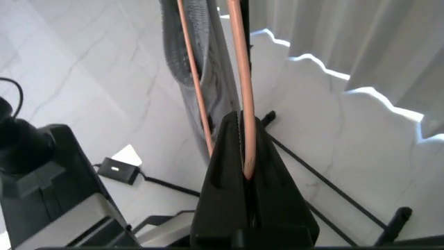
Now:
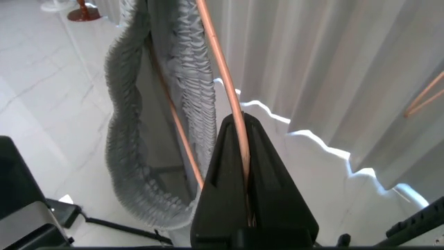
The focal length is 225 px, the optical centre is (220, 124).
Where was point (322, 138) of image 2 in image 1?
[389, 97]
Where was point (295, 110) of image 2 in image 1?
[357, 66]
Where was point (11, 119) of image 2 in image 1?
[74, 85]
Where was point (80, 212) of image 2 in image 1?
[140, 172]
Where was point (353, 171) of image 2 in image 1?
[425, 136]
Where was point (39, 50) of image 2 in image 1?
[87, 13]
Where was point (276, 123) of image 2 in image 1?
[331, 79]
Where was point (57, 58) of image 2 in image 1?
[104, 20]
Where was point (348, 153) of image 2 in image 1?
[421, 115]
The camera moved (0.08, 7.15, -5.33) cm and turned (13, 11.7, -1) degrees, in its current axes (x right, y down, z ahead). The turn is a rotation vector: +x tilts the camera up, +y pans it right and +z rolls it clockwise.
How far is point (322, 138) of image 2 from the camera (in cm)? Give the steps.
Match in image 1: (389, 97)
Lens distortion: small
Corrected for the turn = (389, 97) rotated by (-13, -11.7, 1) degrees = (326, 151)
Parallax in y = 151 - 138 = 13 px
Pixels from centre = 151 - 124 = 27 px
Depth = (focal length × move down - pixels from centre × move ahead) / parallax = (225 × 7.15 - 27 × (-5.33)) / 13 = (1608.75 - (-143.91)) / 13 = 1752.66 / 13 = 134.8 cm
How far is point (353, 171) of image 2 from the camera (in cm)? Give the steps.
Match in image 1: (425, 136)
Lens distortion: too large to triangulate
Depth ≈ 124.9 cm
